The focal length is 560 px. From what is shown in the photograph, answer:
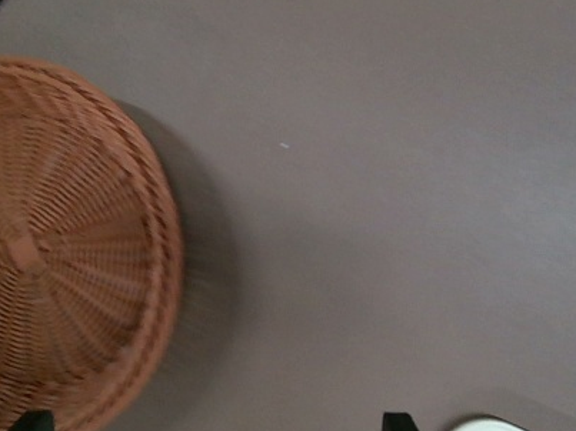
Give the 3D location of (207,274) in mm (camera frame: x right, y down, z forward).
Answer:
(-62, 46, 426)

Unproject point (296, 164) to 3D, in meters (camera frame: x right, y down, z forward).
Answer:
(0.006, -0.037, 0.413)

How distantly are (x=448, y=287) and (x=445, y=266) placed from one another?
0.050 feet

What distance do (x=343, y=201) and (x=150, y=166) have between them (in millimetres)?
139

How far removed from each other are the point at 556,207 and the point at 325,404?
215 mm

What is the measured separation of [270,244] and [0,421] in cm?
25.2

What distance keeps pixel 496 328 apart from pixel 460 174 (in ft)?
0.362

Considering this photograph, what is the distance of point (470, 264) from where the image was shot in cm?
39.1

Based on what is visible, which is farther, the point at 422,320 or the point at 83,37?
the point at 83,37

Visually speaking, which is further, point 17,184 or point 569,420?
point 17,184

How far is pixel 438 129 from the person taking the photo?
1.293 feet

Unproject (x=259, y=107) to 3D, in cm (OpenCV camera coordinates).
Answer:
(-2.2, -8.0, 41.7)

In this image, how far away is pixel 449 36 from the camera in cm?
39.2

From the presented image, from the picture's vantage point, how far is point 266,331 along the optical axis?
1.373 feet

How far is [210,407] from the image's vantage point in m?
0.428

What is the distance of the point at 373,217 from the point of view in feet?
1.322

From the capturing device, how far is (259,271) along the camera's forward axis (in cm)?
41.9

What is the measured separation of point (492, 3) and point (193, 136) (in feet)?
0.753

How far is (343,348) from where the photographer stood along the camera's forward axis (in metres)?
0.408

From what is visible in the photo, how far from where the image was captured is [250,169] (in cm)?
41.9

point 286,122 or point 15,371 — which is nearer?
point 286,122
